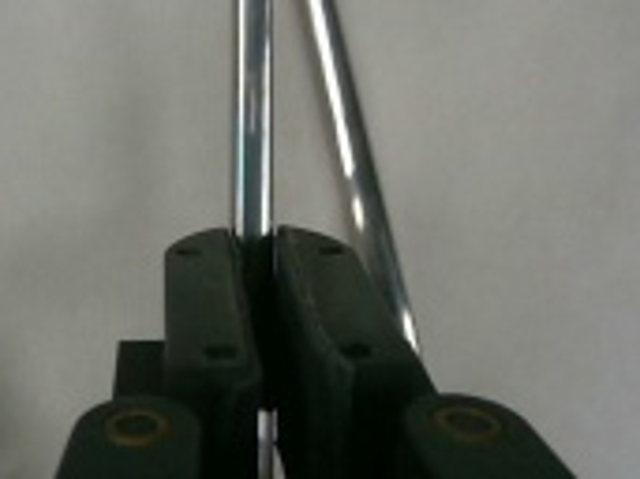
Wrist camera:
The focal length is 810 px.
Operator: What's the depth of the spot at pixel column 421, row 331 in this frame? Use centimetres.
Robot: About 13.3cm.
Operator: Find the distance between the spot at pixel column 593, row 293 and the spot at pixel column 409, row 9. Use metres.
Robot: Looks like 0.055m.
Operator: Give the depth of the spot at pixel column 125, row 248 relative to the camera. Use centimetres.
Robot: I'd say 12.3cm.
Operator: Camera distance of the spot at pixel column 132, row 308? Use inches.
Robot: 4.8in.
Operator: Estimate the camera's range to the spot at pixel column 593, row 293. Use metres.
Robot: I'd say 0.141m.
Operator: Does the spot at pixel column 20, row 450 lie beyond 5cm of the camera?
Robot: Yes
